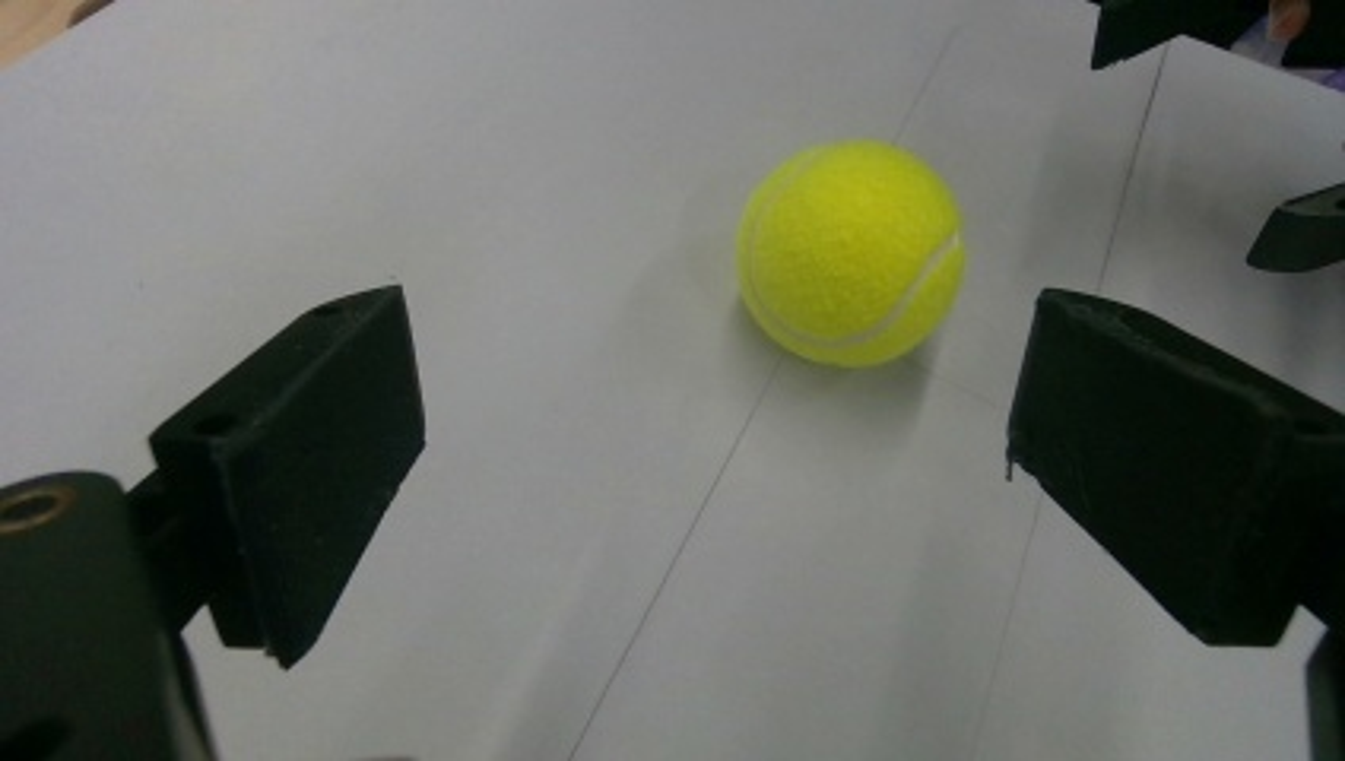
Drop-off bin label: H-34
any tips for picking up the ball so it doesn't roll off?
Close both jaws evenly around its middle.

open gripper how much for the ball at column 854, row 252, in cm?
6.3

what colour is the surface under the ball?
It's a light grey or off-white.

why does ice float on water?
Ice is less dense than liquid water because water expands as it freezes.

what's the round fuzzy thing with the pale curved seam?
It's a tennis ball.

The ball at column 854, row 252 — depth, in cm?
17.7

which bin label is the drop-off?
H-34

